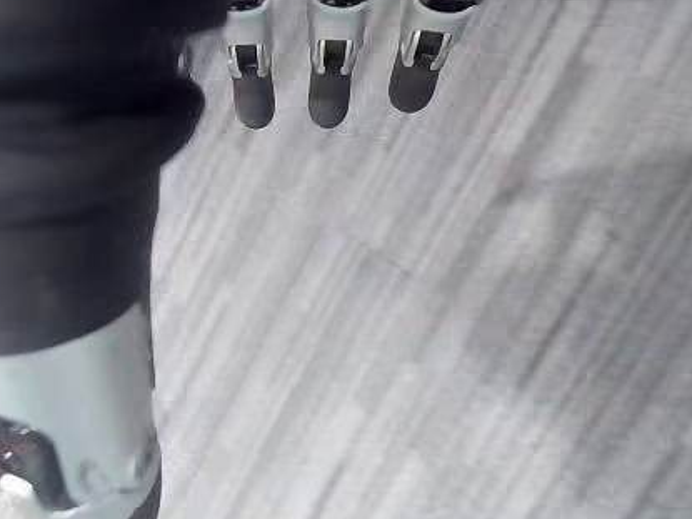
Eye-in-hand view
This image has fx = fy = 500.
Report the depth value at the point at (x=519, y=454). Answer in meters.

About 0.630 meters

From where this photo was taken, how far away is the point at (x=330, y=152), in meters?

About 0.906 meters

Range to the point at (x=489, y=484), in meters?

About 0.639 meters

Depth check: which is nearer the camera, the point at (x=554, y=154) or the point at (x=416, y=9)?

The point at (x=416, y=9)

